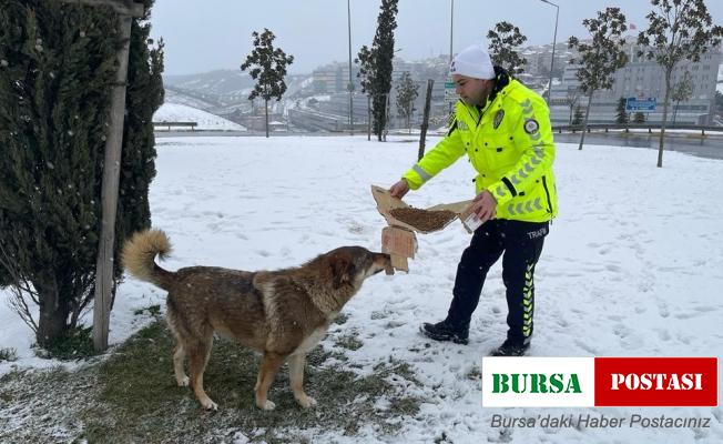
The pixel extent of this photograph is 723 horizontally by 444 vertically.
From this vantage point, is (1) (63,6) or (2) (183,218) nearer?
(1) (63,6)

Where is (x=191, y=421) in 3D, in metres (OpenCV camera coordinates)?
(-1.27, 1.49, 3.56)

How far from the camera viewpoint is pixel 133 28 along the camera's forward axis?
428cm

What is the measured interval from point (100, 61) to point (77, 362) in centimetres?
265

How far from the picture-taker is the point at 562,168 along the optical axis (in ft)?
61.6

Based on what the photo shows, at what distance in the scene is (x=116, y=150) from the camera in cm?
412

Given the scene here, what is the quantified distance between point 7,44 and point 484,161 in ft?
12.5

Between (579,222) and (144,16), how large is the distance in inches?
334

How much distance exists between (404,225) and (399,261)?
0.93ft

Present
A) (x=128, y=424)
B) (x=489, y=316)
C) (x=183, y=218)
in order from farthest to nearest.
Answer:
(x=183, y=218)
(x=489, y=316)
(x=128, y=424)

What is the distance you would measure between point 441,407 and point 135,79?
385 centimetres

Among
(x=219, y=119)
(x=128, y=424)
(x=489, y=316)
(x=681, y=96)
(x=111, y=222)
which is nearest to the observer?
(x=128, y=424)

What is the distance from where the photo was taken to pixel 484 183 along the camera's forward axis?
165 inches

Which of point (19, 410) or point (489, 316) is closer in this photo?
point (19, 410)

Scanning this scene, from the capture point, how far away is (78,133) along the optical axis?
3.83 m

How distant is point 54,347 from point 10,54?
100 inches

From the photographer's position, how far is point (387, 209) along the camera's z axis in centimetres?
413

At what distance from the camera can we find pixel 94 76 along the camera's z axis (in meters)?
3.84

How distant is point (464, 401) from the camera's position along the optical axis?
3766mm

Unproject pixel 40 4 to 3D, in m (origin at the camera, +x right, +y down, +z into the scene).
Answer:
(-2.42, -1.64, 3.59)

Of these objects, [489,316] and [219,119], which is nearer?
[489,316]

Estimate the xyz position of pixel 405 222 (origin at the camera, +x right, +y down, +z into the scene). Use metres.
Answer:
(0.35, 0.00, 3.83)

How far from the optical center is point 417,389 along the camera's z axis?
394cm
